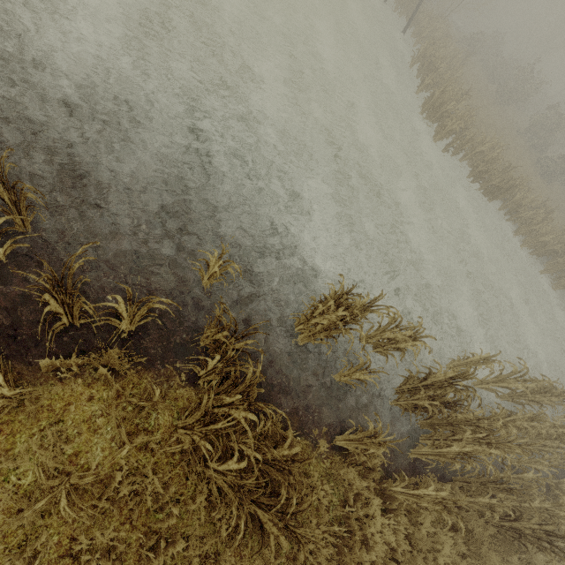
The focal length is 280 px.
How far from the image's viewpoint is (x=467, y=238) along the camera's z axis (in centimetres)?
1314

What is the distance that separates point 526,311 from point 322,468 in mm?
13426

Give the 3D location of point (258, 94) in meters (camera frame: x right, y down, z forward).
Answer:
(-0.80, -6.18, 9.31)

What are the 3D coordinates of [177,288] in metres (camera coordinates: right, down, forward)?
(-1.96, 0.11, 5.25)

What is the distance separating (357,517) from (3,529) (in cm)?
512

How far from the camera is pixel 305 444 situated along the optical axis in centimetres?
527

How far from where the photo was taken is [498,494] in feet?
19.6

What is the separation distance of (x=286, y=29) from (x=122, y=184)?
1206cm

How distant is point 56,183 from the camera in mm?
4938

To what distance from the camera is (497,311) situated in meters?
11.7

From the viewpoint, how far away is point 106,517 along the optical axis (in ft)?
11.8

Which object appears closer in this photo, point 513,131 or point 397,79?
point 397,79

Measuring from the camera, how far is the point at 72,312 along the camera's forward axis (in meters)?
3.75

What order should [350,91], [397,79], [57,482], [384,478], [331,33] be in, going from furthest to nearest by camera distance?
1. [397,79]
2. [331,33]
3. [350,91]
4. [384,478]
5. [57,482]

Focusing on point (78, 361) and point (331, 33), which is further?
point (331, 33)

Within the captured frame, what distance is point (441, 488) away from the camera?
20.6ft

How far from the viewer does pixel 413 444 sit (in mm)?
6602

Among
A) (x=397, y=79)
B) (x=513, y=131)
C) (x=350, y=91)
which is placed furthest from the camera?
(x=513, y=131)

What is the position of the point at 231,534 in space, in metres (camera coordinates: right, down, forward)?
(-0.69, 3.41, 3.82)

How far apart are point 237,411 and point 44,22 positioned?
909 centimetres

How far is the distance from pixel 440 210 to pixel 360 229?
6.25 metres

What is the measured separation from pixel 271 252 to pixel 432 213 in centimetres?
910

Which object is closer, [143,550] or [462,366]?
[143,550]
